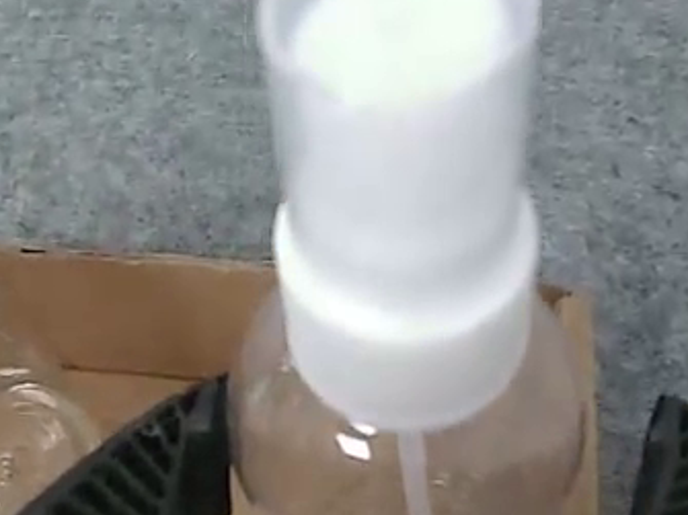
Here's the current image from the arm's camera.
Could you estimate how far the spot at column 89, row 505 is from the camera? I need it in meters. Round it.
approximately 0.10 m

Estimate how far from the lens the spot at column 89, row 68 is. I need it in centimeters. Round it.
approximately 35 cm

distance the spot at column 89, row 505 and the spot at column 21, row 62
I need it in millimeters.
approximately 298 mm

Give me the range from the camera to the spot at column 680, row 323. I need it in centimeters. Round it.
approximately 26 cm

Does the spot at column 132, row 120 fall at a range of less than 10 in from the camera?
no

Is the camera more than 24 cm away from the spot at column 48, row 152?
yes

